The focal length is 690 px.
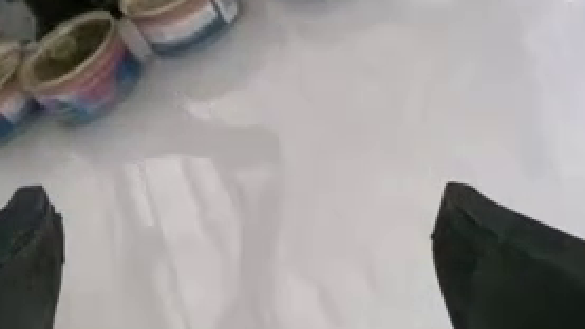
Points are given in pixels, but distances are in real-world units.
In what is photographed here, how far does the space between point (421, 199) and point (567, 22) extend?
0.129 metres

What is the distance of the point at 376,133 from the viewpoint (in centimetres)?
36.9

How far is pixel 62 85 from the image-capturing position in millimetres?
463

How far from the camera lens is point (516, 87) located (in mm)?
355

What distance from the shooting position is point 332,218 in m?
0.342

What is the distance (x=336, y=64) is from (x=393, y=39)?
0.120ft

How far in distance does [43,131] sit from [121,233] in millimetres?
159

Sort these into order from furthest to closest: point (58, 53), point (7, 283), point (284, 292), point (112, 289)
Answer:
point (58, 53) → point (112, 289) → point (284, 292) → point (7, 283)

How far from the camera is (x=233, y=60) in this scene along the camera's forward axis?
1.539 ft

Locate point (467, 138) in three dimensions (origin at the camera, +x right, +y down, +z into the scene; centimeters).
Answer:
(8.2, -1.3, 34.4)

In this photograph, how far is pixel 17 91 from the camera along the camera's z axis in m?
0.508

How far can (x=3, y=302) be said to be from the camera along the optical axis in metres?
0.076

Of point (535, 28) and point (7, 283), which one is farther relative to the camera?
point (535, 28)

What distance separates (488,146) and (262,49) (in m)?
0.184

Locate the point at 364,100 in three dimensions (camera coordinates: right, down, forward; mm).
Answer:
(38, -36, 390)

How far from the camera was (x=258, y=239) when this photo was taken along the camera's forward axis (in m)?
0.349

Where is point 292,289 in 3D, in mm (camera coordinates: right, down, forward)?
(-2, 57, 323)

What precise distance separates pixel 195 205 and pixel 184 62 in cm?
14.7

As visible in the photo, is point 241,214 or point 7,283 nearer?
point 7,283

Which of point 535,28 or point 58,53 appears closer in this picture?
point 535,28

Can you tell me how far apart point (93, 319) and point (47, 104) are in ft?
0.631

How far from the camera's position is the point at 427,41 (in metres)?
0.404

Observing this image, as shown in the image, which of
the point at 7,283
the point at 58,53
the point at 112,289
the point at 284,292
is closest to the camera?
the point at 7,283
